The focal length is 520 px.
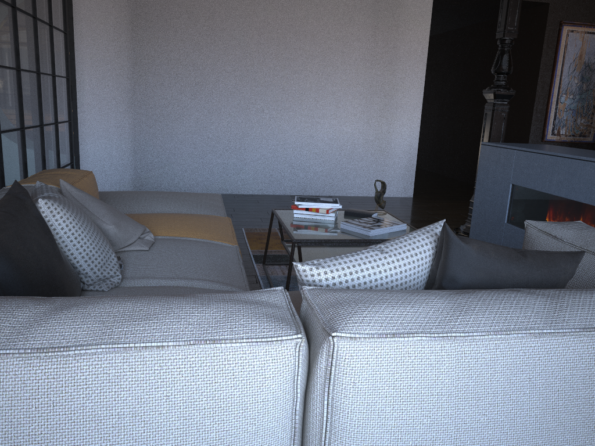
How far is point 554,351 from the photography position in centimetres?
105

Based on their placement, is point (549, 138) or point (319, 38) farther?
point (549, 138)

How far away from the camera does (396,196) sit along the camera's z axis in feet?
21.2

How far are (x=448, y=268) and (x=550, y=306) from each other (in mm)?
257

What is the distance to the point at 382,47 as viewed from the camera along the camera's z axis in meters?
6.00

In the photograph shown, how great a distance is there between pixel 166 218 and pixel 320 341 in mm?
1998

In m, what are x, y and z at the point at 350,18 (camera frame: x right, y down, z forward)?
(0.60, -2.37, 5.86)

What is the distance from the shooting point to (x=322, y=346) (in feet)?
3.20

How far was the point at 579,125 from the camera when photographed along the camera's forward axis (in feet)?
21.8

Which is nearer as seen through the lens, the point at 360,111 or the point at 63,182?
the point at 63,182

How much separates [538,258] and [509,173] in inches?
105

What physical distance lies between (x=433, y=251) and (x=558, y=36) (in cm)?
621

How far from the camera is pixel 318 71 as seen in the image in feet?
19.5

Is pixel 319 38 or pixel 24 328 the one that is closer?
pixel 24 328

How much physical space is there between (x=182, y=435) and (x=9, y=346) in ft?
1.09

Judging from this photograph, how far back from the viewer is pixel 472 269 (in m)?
1.30

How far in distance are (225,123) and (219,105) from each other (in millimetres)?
201

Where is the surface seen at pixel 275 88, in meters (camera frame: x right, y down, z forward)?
(-0.25, -1.58, 5.89)

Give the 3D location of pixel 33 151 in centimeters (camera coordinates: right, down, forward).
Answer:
(-186, -53, 362)

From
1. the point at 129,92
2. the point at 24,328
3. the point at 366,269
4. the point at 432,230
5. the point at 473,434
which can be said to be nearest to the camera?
the point at 24,328

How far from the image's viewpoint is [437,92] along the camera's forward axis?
9.18 meters

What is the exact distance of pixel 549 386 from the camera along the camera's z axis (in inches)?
41.1

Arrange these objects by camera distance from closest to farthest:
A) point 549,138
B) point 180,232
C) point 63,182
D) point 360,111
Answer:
point 63,182 < point 180,232 < point 360,111 < point 549,138
